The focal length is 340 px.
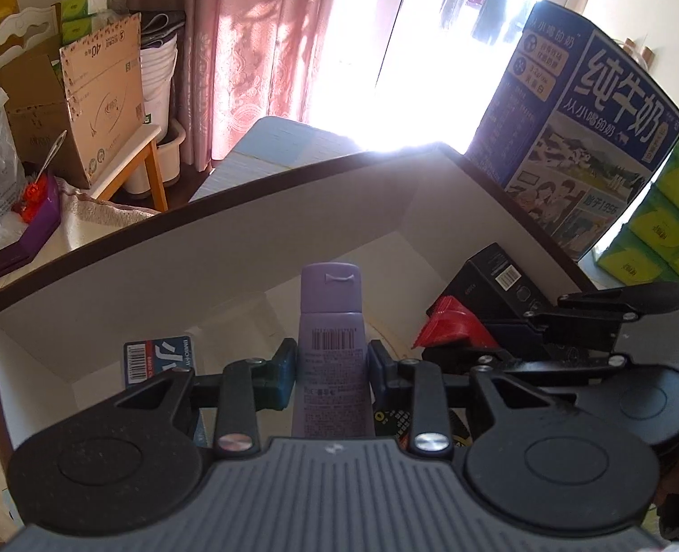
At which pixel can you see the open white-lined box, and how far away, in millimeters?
(206, 258), 190 millimeters

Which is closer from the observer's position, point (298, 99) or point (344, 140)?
point (344, 140)

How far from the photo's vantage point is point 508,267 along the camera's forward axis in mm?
238

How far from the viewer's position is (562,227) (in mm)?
345

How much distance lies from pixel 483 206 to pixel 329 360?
0.19m

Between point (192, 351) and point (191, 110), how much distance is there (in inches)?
53.28

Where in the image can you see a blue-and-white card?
[161, 361]

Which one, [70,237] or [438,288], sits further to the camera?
[70,237]

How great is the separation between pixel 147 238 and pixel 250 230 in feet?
0.22

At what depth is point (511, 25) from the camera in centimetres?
118.5

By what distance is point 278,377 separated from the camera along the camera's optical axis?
10.5 cm

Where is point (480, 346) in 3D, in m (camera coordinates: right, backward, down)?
(0.074, -0.163, 0.037)

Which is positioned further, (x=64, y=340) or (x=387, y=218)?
(x=387, y=218)

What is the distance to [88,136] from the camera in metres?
0.63

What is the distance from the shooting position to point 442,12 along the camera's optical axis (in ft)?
3.83

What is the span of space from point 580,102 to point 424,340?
253 millimetres

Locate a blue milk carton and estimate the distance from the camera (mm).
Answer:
[588,127], 229 mm

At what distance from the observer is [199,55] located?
1.01 meters

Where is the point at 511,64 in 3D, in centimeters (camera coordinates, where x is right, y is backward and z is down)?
(17.8, -26.0, -21.4)

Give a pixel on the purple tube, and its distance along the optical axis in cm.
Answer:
(330, 352), 13.3 cm

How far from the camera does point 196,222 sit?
16.3 cm
